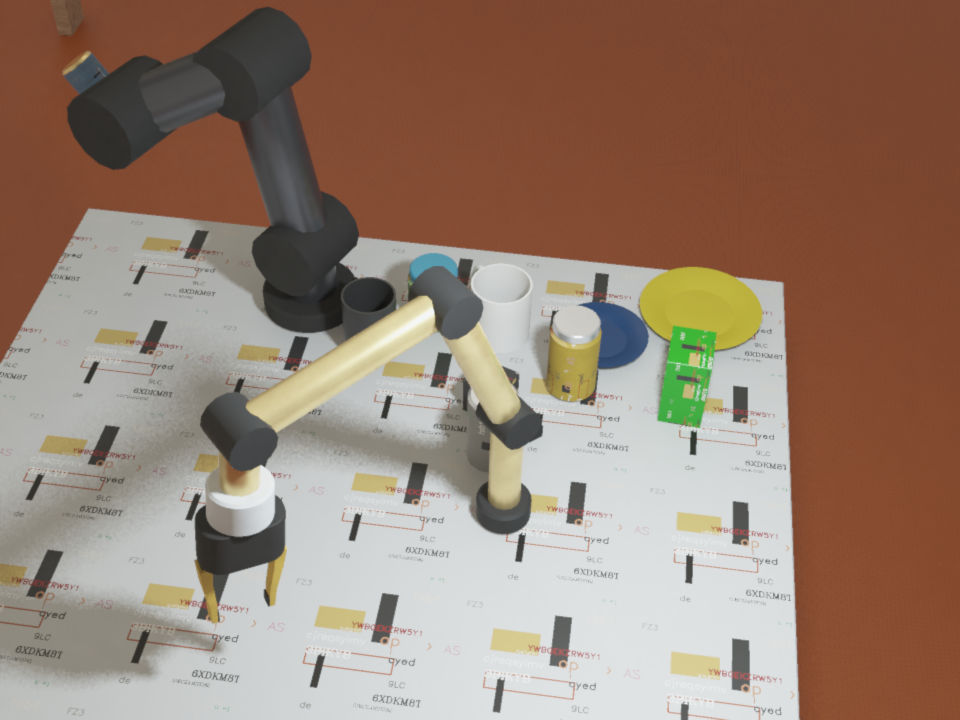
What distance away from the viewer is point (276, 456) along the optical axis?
69.61 inches

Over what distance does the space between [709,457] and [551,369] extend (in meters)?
0.25

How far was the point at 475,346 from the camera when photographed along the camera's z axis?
1.41 meters

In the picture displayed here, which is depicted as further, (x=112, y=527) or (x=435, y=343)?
(x=435, y=343)

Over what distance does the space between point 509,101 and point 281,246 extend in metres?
2.07

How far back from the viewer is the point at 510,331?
1.89 metres

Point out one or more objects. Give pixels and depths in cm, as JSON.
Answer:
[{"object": "mug", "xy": [504, 317], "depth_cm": 186.8}, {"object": "box", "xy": [687, 376], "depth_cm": 175.6}]

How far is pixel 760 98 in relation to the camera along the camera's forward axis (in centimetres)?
383.4

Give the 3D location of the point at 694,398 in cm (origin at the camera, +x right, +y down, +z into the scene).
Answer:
(29.2, 5.2, 178.2)

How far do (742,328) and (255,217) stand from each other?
5.812 ft

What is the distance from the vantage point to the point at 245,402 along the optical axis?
1.30 metres

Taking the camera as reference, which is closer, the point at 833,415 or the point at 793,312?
the point at 833,415

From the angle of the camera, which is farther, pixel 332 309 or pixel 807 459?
pixel 807 459

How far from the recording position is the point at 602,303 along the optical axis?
1.98 meters

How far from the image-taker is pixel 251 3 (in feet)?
13.63

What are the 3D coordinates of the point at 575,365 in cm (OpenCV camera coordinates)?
(13.1, 0.8, 179.3)

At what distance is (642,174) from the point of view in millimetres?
3560

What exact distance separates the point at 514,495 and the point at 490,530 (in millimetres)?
62
